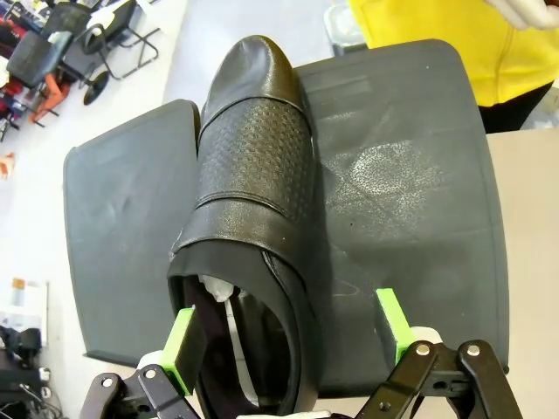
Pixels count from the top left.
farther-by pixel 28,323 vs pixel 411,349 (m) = 1.71
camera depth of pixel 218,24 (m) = 1.83
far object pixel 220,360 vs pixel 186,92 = pixel 186,92
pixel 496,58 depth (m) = 0.26
